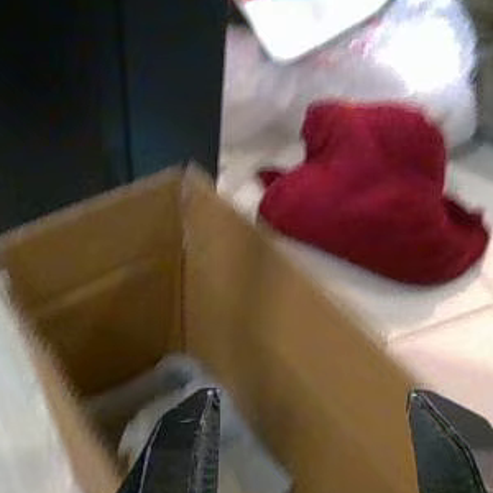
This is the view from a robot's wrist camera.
**Give me the width of the red cloth, please. Reply in plain English.**
It measures about 0.317 m.

**Tell me the distance from the viewpoint to the red cloth. Reply in plain English.**
Roughly 0.993 m from the viewpoint.

